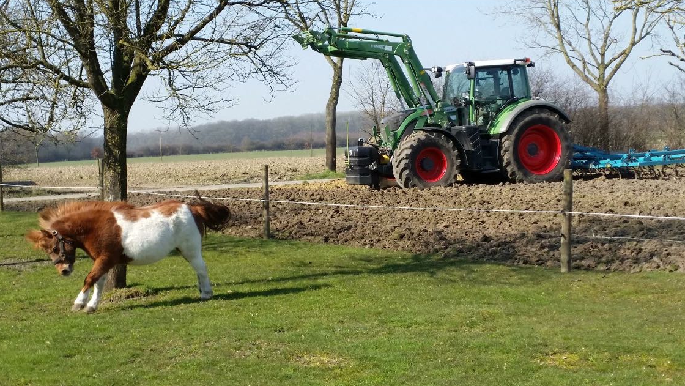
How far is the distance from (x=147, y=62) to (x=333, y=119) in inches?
820

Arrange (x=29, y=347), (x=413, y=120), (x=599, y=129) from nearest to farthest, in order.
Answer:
1. (x=29, y=347)
2. (x=413, y=120)
3. (x=599, y=129)

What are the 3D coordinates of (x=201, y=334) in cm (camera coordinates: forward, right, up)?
(737, -145, -146)

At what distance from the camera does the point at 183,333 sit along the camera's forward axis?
7.46m

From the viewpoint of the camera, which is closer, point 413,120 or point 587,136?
point 413,120

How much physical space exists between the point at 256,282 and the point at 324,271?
1.19 meters

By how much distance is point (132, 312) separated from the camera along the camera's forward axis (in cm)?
854

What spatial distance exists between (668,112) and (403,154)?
1934 cm

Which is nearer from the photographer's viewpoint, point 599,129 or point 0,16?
point 0,16

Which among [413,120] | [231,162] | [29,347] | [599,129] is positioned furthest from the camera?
[231,162]

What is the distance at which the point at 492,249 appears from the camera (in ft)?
38.4

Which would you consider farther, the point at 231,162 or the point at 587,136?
the point at 231,162

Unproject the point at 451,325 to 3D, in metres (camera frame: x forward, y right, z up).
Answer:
(7.56, 1.14, -1.40)

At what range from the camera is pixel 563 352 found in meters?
6.60

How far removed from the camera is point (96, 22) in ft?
29.7

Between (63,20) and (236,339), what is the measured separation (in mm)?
4710

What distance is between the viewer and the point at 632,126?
95.6 ft

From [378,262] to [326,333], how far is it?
433 cm

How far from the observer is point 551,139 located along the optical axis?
19.8 metres

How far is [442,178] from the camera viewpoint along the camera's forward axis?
18667 mm

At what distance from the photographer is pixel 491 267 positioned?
10794 millimetres

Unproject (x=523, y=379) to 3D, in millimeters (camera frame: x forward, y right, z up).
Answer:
(5924, 1498, -1541)

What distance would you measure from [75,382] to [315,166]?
3201 cm
